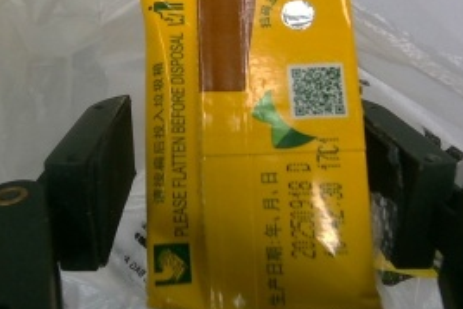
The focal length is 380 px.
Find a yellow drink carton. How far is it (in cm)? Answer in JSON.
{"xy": [261, 138], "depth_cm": 6.5}
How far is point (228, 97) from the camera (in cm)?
6.6
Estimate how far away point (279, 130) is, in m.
0.07
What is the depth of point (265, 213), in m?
0.06
